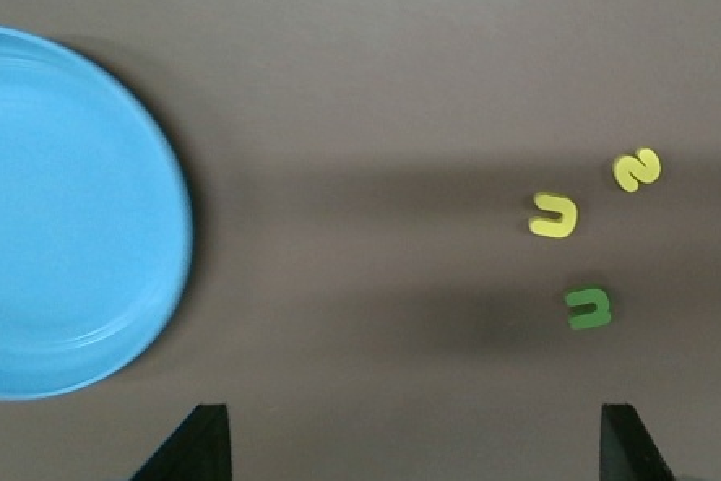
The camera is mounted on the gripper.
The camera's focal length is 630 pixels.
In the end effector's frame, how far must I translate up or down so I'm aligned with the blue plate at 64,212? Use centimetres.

up: 2.9cm

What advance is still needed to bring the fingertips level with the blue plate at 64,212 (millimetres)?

175mm

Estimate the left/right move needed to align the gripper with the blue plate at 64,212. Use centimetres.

left: 20.1cm

